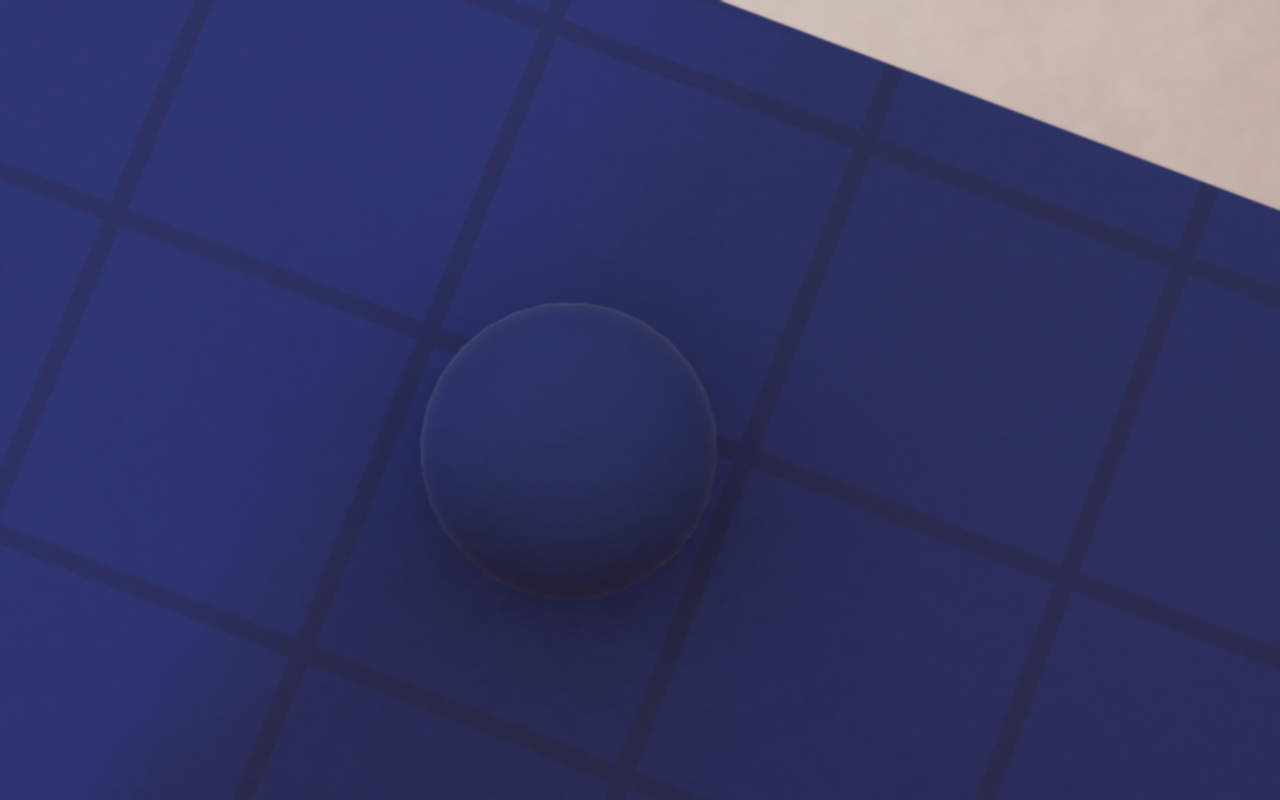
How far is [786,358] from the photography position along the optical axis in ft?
1.330

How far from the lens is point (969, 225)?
0.408 metres

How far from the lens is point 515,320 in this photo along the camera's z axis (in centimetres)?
37.7

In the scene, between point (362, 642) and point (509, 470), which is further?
point (362, 642)

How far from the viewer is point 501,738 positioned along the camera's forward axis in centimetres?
39.9

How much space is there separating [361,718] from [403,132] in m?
0.084

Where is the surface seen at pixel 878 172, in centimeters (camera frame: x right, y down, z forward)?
(3.4, -3.3, 40.9)

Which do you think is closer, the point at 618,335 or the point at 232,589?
the point at 618,335

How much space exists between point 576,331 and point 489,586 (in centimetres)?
4.8

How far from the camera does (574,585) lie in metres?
0.374

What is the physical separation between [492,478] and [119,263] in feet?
0.245

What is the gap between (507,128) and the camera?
410mm

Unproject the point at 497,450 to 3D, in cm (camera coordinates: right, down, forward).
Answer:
(-1.8, 0.6, 36.6)

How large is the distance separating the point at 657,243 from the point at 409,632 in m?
0.065

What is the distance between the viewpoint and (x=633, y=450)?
0.366 m

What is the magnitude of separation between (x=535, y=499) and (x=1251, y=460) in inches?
4.21

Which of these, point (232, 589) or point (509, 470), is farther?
point (232, 589)

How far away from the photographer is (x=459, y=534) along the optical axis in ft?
1.230

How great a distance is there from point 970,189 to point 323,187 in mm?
92

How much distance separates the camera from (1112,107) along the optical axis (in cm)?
103.7

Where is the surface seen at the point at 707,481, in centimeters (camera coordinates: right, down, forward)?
(0.9, 1.1, 37.8)
